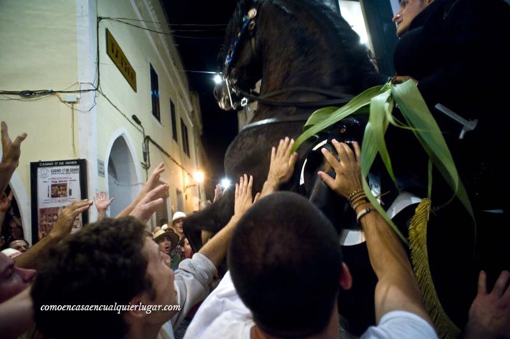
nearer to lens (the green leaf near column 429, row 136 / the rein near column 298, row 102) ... the green leaf
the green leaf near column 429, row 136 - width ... 8 cm
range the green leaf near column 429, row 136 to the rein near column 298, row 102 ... 73 cm
